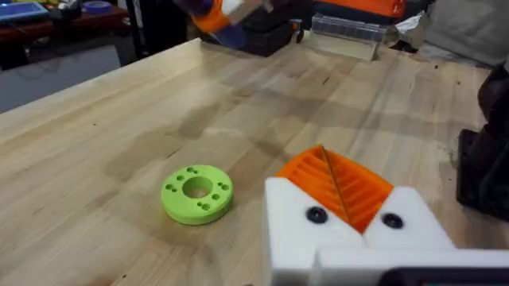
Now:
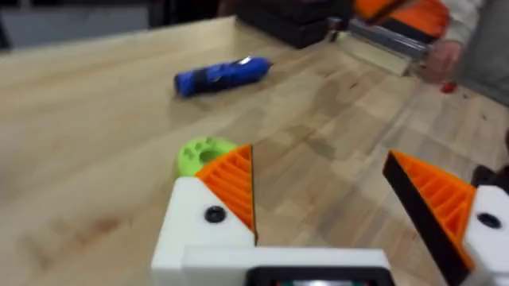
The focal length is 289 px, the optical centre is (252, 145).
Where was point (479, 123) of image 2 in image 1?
[455, 90]
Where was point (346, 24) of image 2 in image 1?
[309, 21]
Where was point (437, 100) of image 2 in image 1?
[409, 77]
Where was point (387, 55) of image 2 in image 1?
[353, 43]
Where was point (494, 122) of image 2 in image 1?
[468, 85]
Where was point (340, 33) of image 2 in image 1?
[305, 32]
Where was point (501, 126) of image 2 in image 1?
[475, 87]
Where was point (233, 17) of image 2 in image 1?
[197, 40]
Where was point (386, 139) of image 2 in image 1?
[367, 126]
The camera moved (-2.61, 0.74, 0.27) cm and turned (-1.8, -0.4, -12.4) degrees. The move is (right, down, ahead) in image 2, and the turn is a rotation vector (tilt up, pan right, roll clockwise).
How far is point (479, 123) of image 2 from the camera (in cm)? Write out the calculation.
In image 1: (455, 90)
Lens distortion: small
Without the rotation = (455, 90) rotated by (1.8, 0.4, 12.4) degrees = (467, 126)
Shift in x = 467 - 479 = -12 px
Pixels from centre = 467 - 252 = 215 px
Depth = (focal length * move right - pixels from centre * move ahead) / shift = (289 * (-2.61) - 215 * 0.27) / (-12) = (-754.29 - 58.05) / (-12) = -812.34 / (-12) = 67.7 cm
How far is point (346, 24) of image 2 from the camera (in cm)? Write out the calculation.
In image 1: (309, 21)
Lens distortion: small
Without the rotation = (309, 21) rotated by (1.8, 0.4, 12.4) degrees = (339, 26)
Shift in x = 339 - 346 = -7 px, too small to triangulate
Estimated depth: about 89.5 cm
